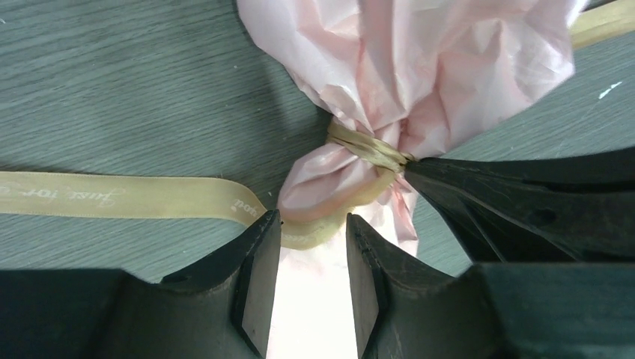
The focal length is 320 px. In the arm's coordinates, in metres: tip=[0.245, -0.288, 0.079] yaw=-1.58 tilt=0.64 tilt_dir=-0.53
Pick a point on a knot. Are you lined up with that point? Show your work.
Knot: at (369, 147)
Going straight down, the gripper lands at: (298, 205)
Error right in the image ≈ 0.038 m
Error up in the image ≈ 0.027 m
Image right, in the arm's axes = (cos(yaw), sin(yaw)) = (cos(-1.58), sin(-1.58)) = (-0.009, -1.000)
Image up, in the arm's axes = (-sin(yaw), cos(yaw)) = (1.000, -0.009)
Move = error right × image right + error up × image up = 0.038 × (-0.009, -1.000) + 0.027 × (1.000, -0.009) = (0.027, -0.038) m
New position = tip + move = (0.245, -0.288) + (0.027, -0.038) = (0.272, -0.326) m
Length of the move = √(0.027² + (-0.038)²) = 0.047 m
Lined up (within 0.02 m)? 0.047 ≥ 0.02, so no
